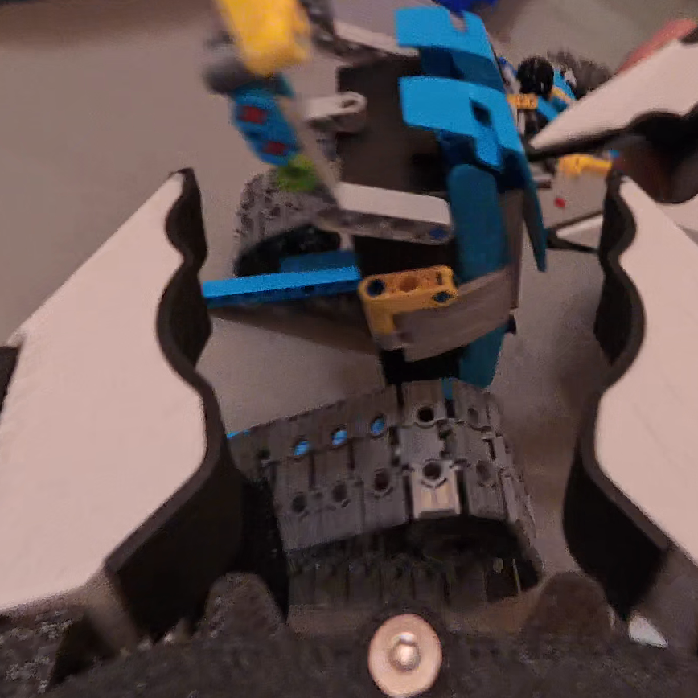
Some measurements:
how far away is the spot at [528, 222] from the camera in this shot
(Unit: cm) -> Around 17.0cm
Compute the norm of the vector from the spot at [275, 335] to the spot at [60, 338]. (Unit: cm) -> Around 18.2cm
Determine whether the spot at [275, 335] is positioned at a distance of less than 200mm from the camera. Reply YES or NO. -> NO
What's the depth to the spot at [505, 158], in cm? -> Around 14.5cm
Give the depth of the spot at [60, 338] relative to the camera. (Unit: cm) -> Around 9.4cm
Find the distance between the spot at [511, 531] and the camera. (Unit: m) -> Around 0.181m
